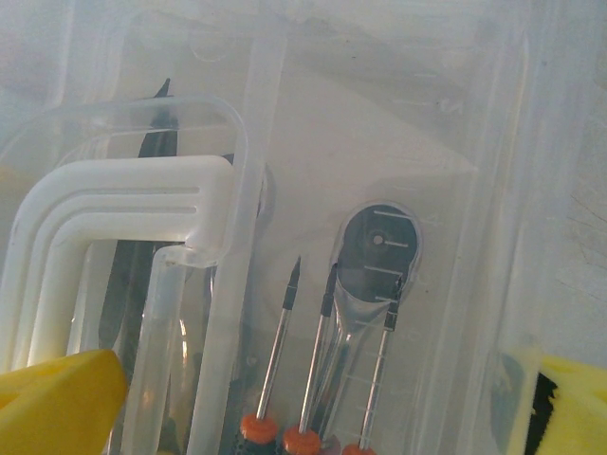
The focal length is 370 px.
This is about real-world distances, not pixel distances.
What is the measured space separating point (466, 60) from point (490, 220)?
7.8cm

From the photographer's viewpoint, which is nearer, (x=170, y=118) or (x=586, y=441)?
(x=586, y=441)

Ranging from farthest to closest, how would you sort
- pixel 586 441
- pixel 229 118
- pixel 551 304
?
pixel 229 118, pixel 551 304, pixel 586 441

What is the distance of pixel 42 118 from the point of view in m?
0.231

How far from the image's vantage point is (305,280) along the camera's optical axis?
0.193 meters

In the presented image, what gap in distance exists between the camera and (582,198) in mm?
166

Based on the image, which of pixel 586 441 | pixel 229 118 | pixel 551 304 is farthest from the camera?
pixel 229 118

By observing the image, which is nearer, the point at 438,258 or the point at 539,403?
the point at 539,403

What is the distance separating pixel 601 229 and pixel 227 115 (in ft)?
0.627

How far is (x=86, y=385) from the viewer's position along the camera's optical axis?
0.282 feet

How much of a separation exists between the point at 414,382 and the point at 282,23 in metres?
0.200

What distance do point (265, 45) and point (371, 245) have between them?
0.406 ft

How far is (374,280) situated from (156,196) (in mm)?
116

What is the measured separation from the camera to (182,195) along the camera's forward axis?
0.107 m

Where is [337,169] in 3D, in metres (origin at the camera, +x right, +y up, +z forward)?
(0.020, 0.031, 0.192)

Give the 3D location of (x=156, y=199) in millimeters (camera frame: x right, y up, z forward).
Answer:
(-41, 8, 107)

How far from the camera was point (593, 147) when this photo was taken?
165 millimetres

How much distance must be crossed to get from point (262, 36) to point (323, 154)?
0.249ft

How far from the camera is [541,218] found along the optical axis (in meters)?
0.169

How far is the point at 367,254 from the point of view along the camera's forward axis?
18.6 cm

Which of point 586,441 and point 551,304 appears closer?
point 586,441

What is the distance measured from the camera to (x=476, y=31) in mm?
178

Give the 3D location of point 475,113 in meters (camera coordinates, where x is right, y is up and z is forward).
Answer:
(0.084, 0.055, 0.177)
